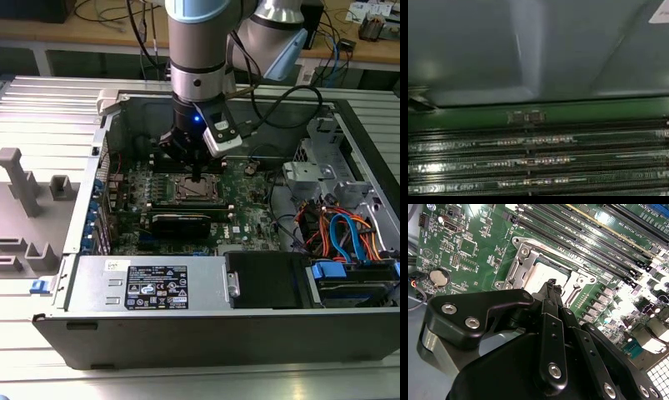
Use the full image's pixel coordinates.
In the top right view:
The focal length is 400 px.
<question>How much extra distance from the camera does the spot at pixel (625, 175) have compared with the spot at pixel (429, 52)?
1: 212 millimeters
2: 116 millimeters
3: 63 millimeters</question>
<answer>3: 63 millimeters</answer>
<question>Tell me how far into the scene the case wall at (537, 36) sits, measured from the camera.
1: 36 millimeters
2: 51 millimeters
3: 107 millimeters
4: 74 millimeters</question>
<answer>3: 107 millimeters</answer>
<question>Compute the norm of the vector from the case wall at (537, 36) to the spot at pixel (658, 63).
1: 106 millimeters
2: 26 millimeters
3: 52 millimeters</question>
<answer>3: 52 millimeters</answer>
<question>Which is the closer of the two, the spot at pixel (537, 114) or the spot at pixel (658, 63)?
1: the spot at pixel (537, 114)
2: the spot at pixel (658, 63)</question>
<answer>2: the spot at pixel (658, 63)</answer>
